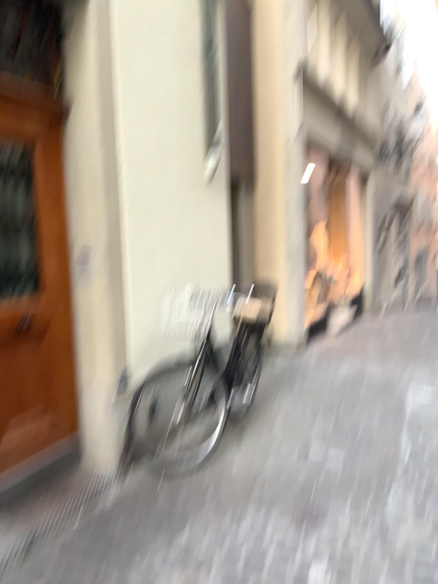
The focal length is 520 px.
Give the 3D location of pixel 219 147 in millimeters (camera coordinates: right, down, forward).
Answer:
(-1, -1279, 4534)

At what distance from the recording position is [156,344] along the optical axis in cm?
361

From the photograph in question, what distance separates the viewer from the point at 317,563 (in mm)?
2387

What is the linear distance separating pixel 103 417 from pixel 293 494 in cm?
122

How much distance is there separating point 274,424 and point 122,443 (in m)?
1.40

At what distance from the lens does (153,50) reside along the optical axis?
11.5 ft

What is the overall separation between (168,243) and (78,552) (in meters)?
2.06

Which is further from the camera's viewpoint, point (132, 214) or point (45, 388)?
point (132, 214)

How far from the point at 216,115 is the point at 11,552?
354cm

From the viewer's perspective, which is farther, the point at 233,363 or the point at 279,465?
the point at 233,363

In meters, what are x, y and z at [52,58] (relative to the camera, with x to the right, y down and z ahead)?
(-0.98, -1.37, 3.00)

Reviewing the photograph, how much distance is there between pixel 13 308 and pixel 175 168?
1.65 metres

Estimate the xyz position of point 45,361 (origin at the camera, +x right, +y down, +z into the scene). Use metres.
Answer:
(-1.03, 0.41, 3.06)

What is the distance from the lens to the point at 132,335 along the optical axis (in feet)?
10.9

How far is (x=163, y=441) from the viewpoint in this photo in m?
3.77

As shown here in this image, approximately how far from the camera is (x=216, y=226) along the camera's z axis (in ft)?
15.0

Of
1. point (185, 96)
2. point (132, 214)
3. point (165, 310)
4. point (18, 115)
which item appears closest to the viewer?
point (18, 115)

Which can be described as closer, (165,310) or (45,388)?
(45,388)

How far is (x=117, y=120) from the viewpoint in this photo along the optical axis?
3.09m

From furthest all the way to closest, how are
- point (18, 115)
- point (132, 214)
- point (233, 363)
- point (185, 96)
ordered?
1. point (233, 363)
2. point (185, 96)
3. point (132, 214)
4. point (18, 115)

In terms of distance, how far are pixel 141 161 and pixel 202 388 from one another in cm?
198

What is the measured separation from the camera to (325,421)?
4.12 m

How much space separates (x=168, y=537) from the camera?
8.51ft
